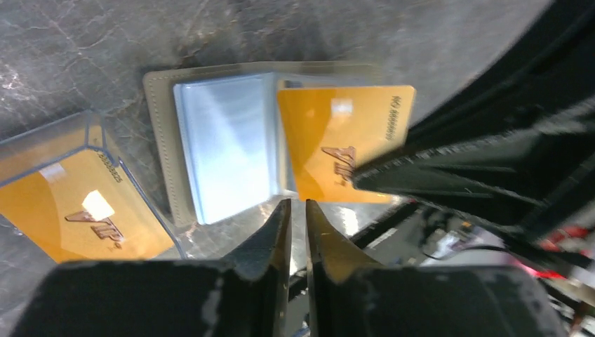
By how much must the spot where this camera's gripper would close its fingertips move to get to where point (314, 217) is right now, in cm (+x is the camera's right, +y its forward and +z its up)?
(0.7, -3.1, 0.0)

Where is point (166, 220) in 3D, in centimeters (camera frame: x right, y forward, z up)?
(-9.6, 21.4, -3.5)

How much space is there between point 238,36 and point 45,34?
0.314 feet

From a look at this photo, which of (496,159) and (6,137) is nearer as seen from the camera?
(496,159)

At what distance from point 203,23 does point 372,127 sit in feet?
0.389

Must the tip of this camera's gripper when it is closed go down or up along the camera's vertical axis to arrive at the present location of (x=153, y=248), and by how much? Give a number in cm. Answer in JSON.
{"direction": "down", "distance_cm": 3.0}

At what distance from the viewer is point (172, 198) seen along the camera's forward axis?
0.209 metres

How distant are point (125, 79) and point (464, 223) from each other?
45.5cm

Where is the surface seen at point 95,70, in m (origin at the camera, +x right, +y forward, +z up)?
(-0.109, 0.158, 0.052)

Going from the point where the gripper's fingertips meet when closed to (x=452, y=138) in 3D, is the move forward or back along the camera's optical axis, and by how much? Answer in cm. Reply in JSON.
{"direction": "back", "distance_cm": 2.7}

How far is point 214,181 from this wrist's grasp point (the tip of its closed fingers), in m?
0.074

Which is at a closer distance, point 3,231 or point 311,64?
point 3,231

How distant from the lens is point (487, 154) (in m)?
0.125

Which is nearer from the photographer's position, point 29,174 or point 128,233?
point 29,174

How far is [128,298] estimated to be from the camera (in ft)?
0.103

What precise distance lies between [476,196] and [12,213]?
22.0cm

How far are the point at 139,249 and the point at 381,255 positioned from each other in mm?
290

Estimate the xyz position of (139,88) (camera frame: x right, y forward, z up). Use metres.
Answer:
(-0.093, 0.172, 0.046)

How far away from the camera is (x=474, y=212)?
0.476 feet

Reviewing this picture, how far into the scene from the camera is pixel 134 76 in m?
0.169

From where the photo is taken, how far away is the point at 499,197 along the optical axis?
14.4 centimetres

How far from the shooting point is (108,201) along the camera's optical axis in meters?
0.161

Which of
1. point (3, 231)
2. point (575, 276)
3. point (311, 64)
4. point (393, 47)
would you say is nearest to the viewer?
point (3, 231)

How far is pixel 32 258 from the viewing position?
17.8cm

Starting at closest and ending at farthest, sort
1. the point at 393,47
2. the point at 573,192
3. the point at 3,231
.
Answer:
the point at 573,192, the point at 3,231, the point at 393,47

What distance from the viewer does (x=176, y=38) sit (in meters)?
0.172

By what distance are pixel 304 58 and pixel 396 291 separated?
210mm
